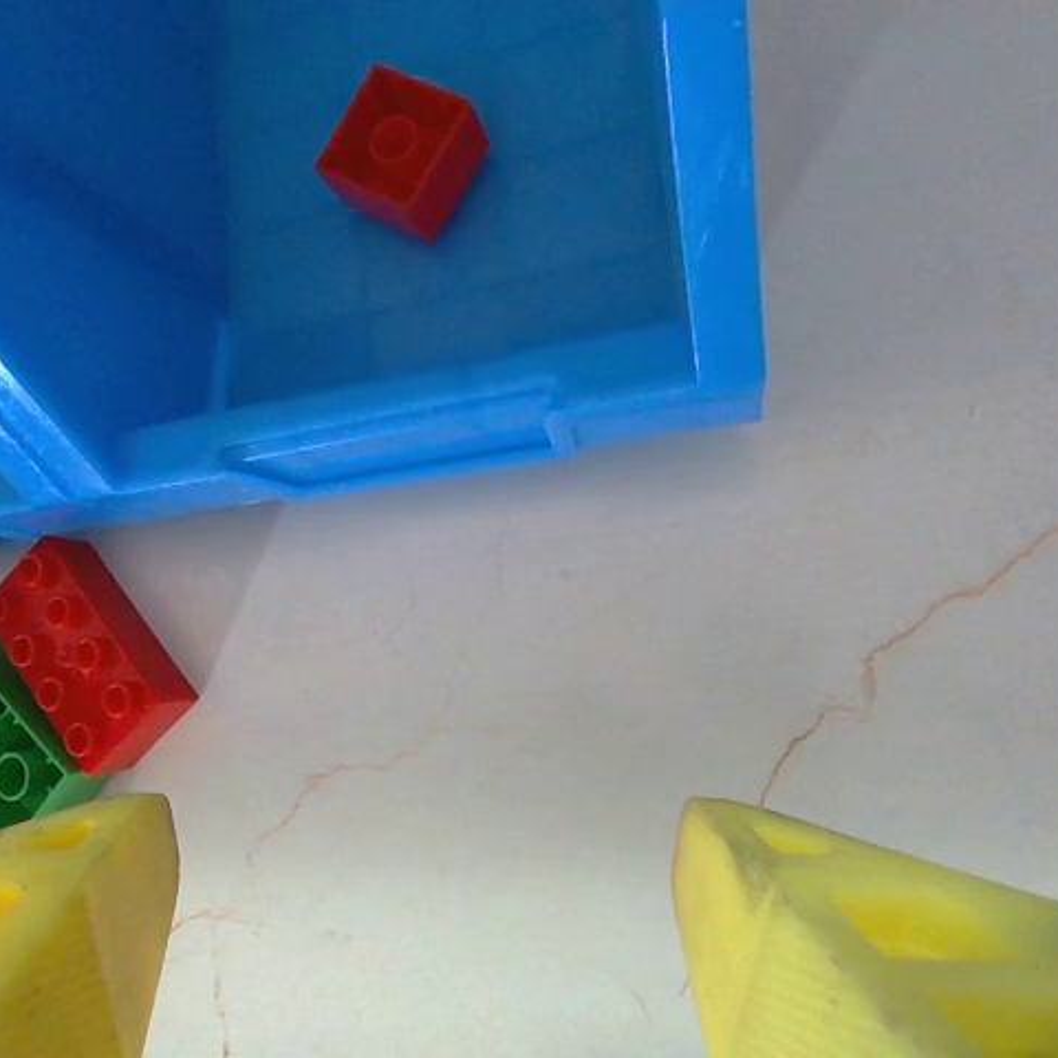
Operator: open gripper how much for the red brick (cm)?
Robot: roughly 3.7 centimeters
